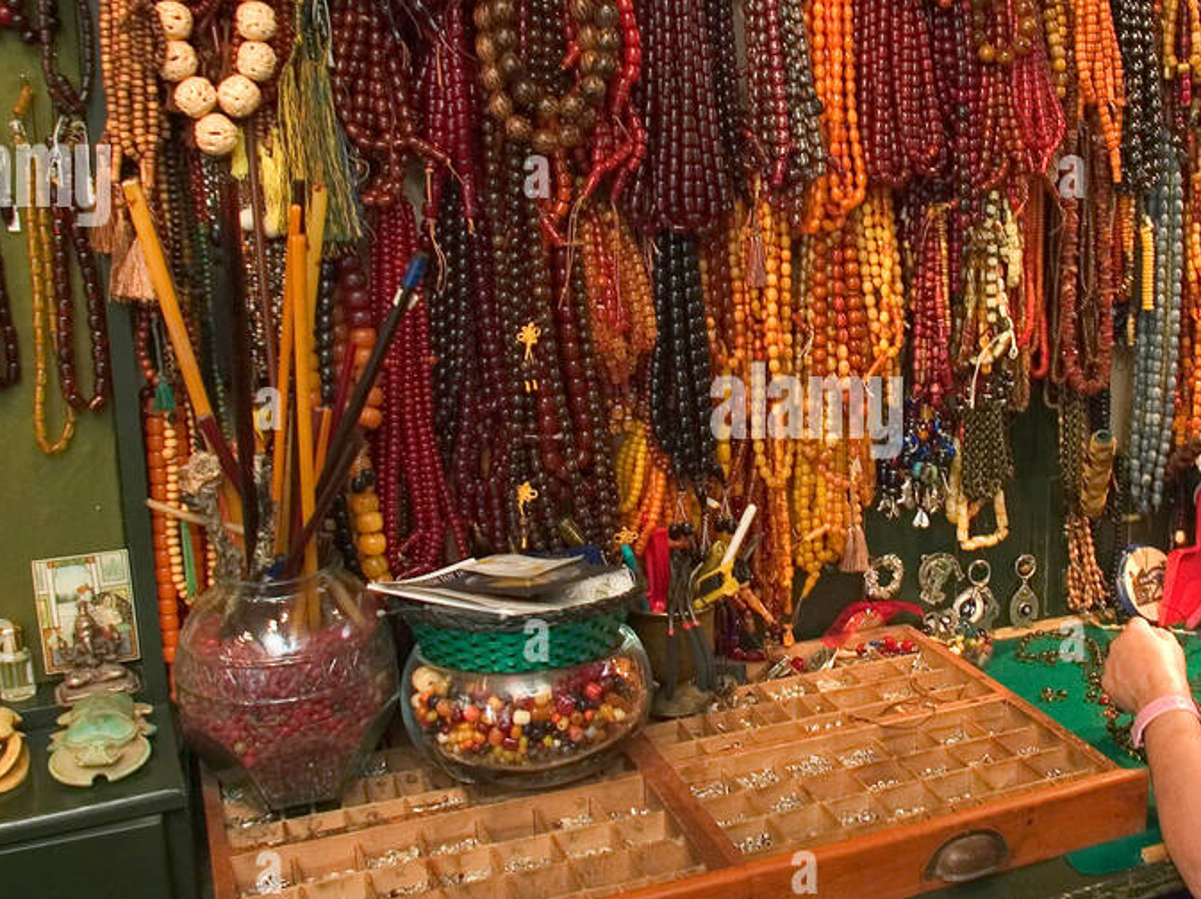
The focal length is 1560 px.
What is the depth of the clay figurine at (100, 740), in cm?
185.7
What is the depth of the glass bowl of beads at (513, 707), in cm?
195.0
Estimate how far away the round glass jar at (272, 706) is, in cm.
186.7
